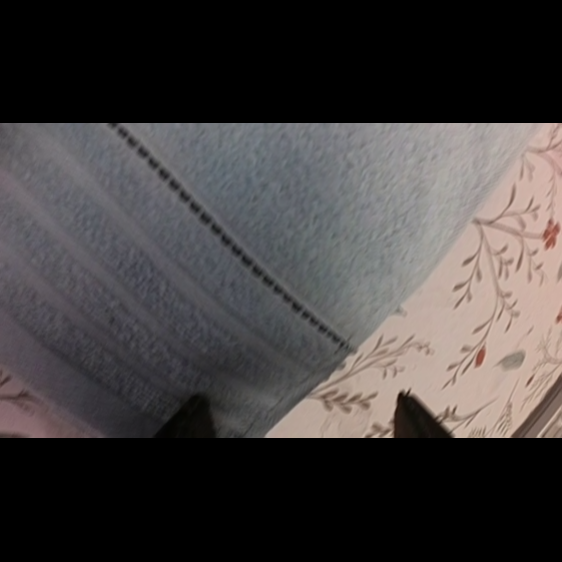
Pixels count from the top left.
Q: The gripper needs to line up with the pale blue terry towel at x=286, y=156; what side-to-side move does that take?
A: left 0.5 centimeters
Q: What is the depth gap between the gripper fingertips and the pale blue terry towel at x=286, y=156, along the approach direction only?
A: approx. 2.6 centimeters
